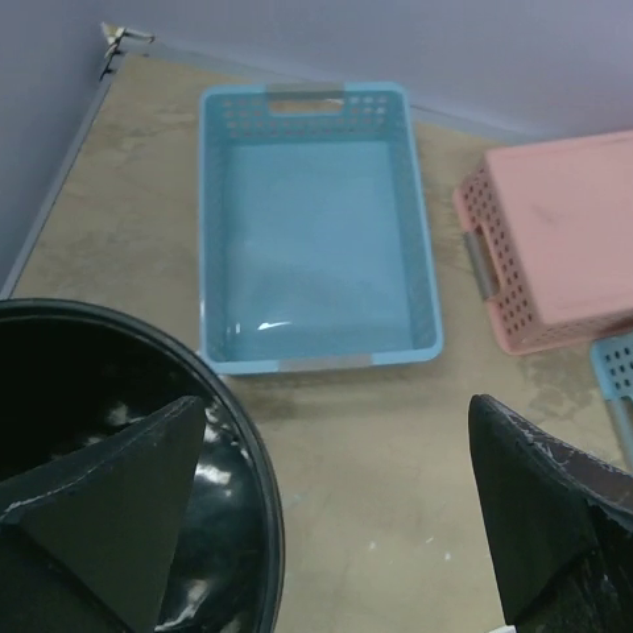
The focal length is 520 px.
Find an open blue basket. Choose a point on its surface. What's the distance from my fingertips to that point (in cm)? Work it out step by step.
Where the fingertips would meet: pixel (335, 407), depth ≈ 14.8 cm
Open blue basket: pixel (319, 224), depth ≈ 56.8 cm
Forward = object depth - fingertip depth = 56.8 - 14.8 = 42.0 cm
Right of the fingertips ≈ -4.1 cm
Down from the fingertips ≈ -13.1 cm
Distance = √(forward² + right² + down²) = √(42.0² + (-4.1)² + (-13.1)²) = 44.2 cm
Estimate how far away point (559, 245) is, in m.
0.491
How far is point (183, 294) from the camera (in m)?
0.532
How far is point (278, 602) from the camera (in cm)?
22.7
